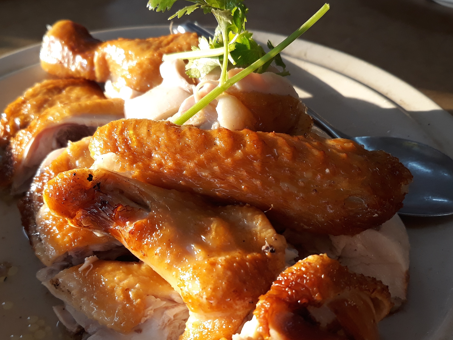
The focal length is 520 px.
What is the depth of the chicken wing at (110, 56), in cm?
26.6
